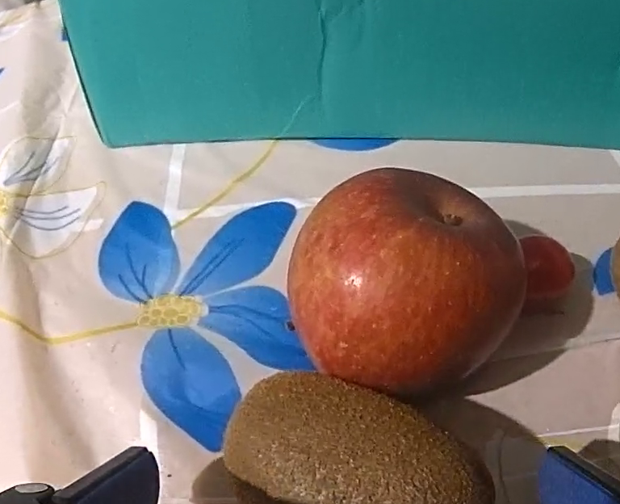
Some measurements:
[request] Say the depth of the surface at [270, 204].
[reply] 0.239 metres
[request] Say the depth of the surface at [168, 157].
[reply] 0.262 metres
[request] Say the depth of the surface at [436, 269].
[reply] 0.142 metres
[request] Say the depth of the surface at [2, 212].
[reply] 0.240 metres
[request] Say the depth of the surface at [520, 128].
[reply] 0.250 metres
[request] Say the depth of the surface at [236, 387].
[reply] 0.183 metres
